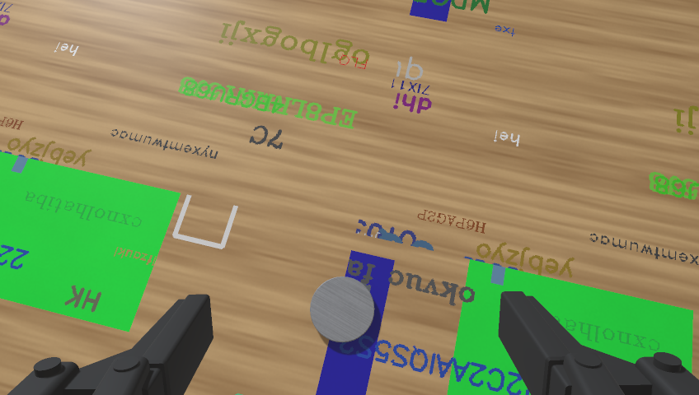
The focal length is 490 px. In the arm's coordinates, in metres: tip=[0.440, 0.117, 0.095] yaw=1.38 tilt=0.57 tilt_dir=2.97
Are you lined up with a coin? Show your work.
Coin: at (342, 309)
Going straight down, the gripper lands at: (356, 322)
Offset right in the picture ≈ -0.004 m
Offset up in the picture ≈ 0.004 m
Picture right, in the arm's axes = (cos(yaw), sin(yaw)) = (cos(1.38), sin(1.38)) = (0.190, 0.982)
Picture up, in the arm's axes = (-sin(yaw), cos(yaw)) = (-0.982, 0.190)
Move = offset right × picture right + offset up × picture up = -0.004 × (0.190, 0.982) + 0.004 × (-0.982, 0.190) = (-0.005, -0.003) m
Target = tip + move = (0.440, 0.117) + (-0.005, -0.003) = (0.435, 0.114) m
Length of the move = √((-0.005)² + (-0.003)²) = 0.006 m
Lined up (within 0.02 m)? 0.006 < 0.02, so yes
